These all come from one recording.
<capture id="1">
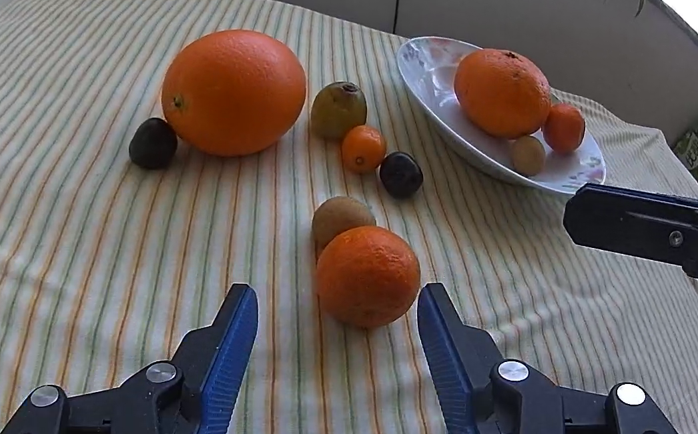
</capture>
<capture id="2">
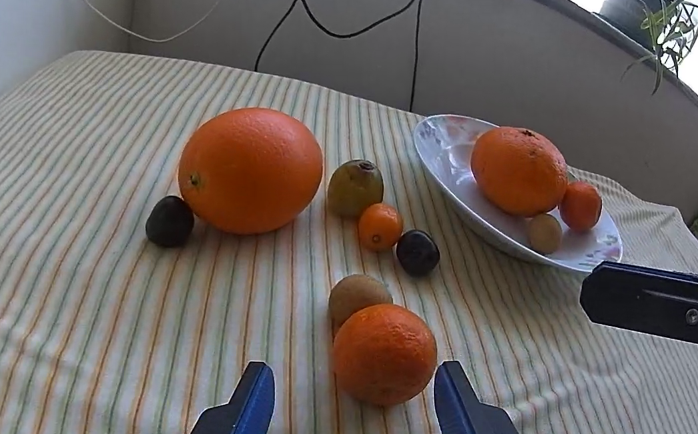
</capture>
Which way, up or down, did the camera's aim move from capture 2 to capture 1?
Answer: down
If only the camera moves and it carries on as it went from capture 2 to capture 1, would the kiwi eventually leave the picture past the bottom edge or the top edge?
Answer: the top edge
